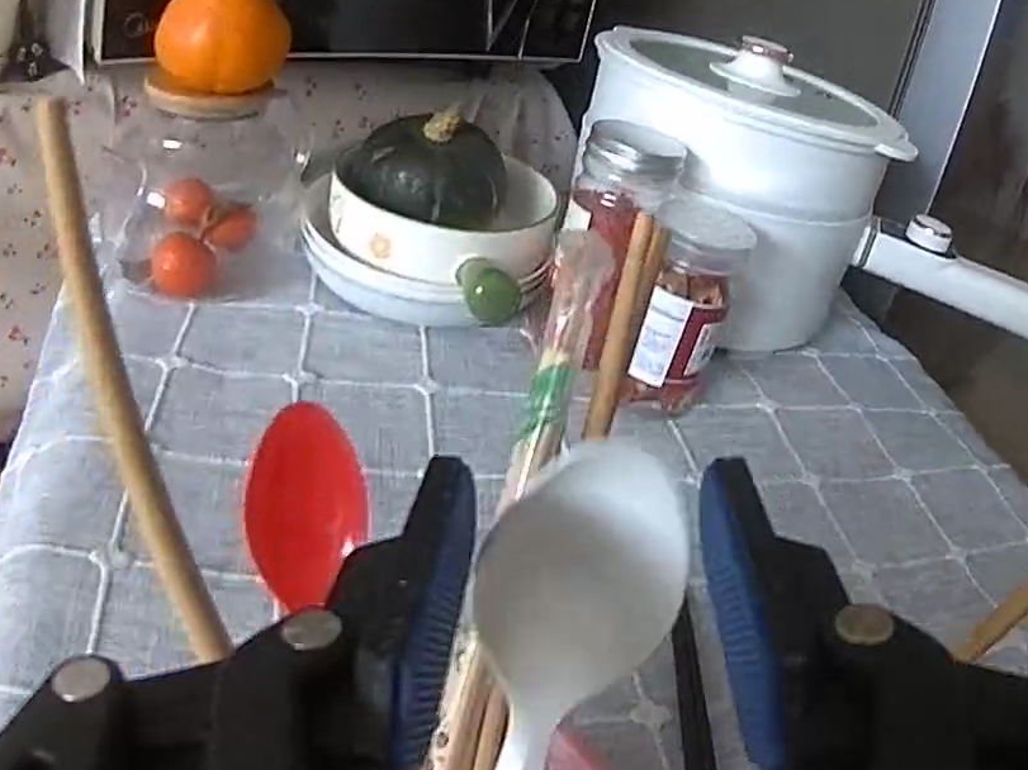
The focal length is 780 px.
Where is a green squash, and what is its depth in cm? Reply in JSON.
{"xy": [434, 171], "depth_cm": 45.8}
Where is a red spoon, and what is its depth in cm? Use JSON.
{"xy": [307, 492], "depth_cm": 15.1}
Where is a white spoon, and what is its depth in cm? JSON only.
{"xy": [582, 565], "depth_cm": 11.4}
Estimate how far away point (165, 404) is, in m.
0.345
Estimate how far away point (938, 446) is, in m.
0.489
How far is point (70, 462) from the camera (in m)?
0.290
